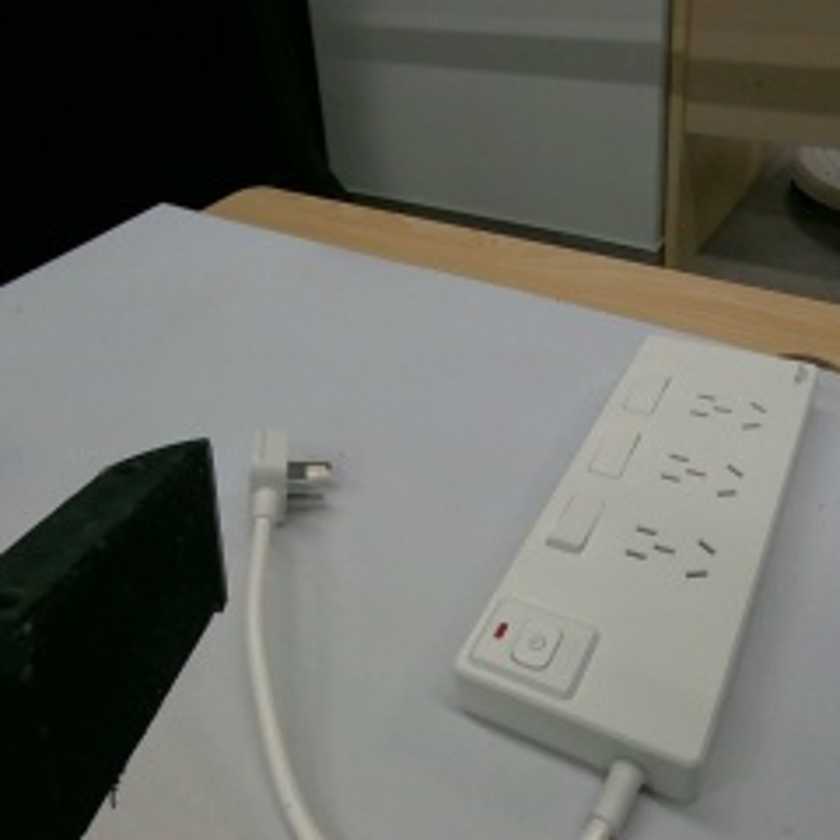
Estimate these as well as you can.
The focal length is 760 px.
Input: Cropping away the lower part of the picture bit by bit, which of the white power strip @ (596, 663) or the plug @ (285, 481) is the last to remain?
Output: the plug
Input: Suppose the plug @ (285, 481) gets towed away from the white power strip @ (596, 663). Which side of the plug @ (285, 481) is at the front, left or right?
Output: left
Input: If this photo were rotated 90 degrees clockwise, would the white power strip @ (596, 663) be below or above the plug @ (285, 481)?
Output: below
